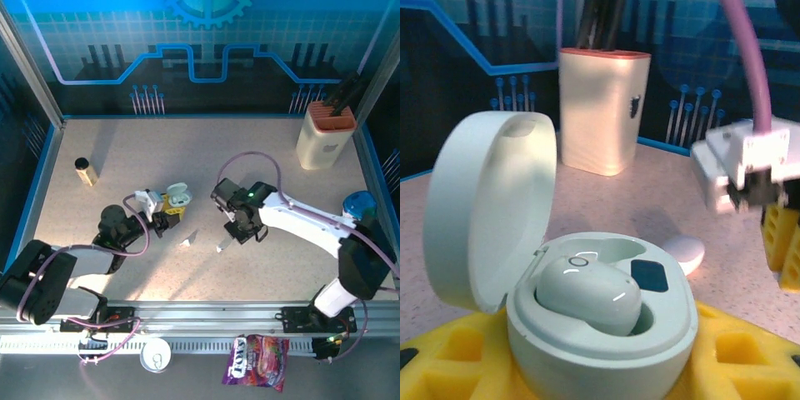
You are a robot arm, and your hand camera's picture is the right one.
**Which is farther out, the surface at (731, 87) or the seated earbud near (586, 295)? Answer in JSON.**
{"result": "surface at (731, 87)"}

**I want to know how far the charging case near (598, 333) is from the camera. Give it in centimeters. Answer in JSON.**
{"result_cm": 5.5}

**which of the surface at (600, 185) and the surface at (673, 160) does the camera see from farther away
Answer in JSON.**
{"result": "surface at (673, 160)"}

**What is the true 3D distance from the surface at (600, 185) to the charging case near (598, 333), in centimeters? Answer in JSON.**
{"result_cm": 50.0}

